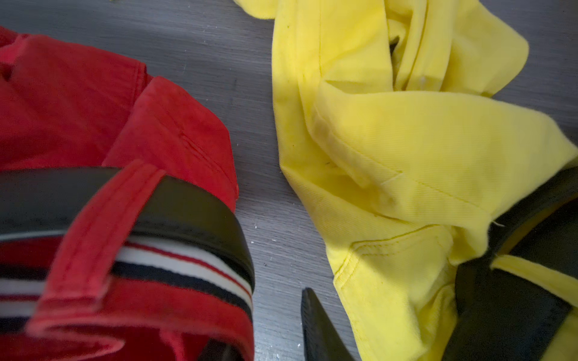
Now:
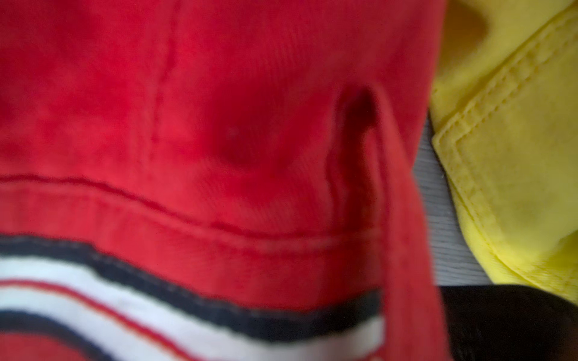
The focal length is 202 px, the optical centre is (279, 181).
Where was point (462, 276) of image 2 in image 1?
out of view
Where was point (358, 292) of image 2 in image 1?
moved
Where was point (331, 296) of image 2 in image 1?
moved
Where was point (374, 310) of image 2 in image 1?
moved
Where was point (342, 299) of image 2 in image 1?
moved
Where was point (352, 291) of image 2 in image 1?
moved
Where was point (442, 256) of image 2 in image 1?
out of view
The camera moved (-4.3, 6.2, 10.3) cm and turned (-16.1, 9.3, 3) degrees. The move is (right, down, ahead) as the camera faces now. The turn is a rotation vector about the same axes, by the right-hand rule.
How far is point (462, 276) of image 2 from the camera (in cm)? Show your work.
Match in image 1: out of view, so can't triangulate
Depth: about 12.2 cm
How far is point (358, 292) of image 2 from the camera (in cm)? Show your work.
Match in image 1: it moved, so can't triangulate
Depth: about 8.4 cm
